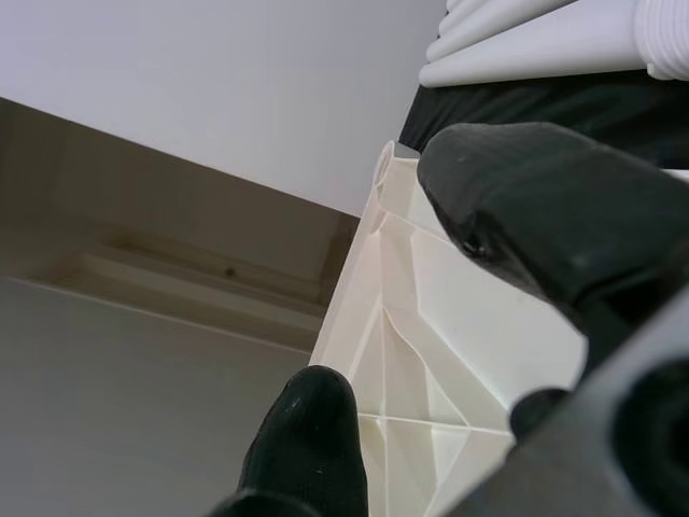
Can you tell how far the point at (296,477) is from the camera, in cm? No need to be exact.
8 cm
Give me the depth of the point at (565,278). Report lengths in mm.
52 mm
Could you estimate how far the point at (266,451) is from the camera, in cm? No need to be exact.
9 cm
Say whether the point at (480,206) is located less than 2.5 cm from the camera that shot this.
no
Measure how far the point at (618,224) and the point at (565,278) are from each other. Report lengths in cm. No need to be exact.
1 cm
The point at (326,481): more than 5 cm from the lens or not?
yes
